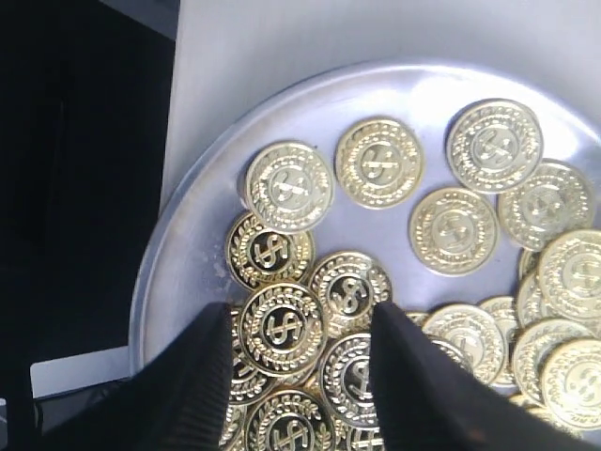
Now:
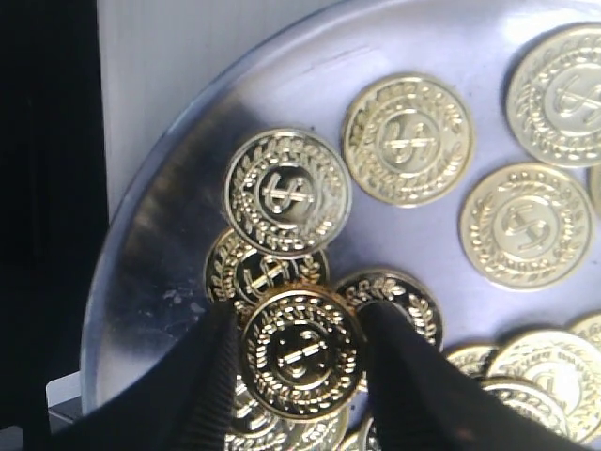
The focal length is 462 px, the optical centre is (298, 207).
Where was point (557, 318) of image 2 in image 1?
[470, 296]
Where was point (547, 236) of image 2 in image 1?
[467, 238]
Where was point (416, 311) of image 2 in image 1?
[375, 282]
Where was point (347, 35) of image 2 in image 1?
[346, 87]
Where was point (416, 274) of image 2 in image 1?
[376, 257]
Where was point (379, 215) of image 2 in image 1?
[355, 212]
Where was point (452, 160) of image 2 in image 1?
[407, 179]
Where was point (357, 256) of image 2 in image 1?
[336, 239]
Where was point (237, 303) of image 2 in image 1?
[248, 269]
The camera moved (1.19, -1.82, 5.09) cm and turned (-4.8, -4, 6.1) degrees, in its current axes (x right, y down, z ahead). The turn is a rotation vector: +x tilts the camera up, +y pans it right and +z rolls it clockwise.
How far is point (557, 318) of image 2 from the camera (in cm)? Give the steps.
Match in image 1: (470, 296)
Lens distortion: small
With the camera's turn undone = (470, 296) rotated by (4.8, 4, -6.1) degrees = (512, 238)
Parallax in y = 238 - 318 = -80 px
Pixels from centre = 238 - 207 = 31 px
Depth = (focal length * move down - pixels from centre * move ahead) / parallax = (462 * (-1.82) - 31 * 5.09) / (-80) = (-840.84 - 157.79) / (-80) = -998.63 / (-80) = 12.5 cm
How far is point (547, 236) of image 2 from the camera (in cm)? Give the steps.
Match in image 1: (467, 238)
Lens distortion: small
With the camera's turn undone = (467, 238) rotated by (4.8, 4, -6.1) degrees = (505, 179)
Parallax in y = 179 - 236 = -57 px
Pixels from centre = 179 - 207 = -28 px
Depth = (focal length * move down - pixels from centre * move ahead) / parallax = (462 * (-1.82) - (-28) * 5.09) / (-57) = (-840.84 - (-142.52)) / (-57) = -698.32 / (-57) = 12.3 cm
